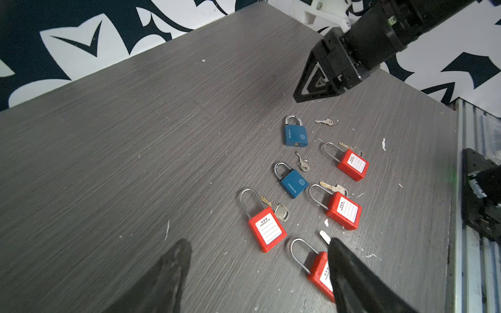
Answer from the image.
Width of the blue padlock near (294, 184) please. about 3.7 cm
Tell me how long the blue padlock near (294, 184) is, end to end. about 6.4 cm
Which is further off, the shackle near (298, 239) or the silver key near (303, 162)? the silver key
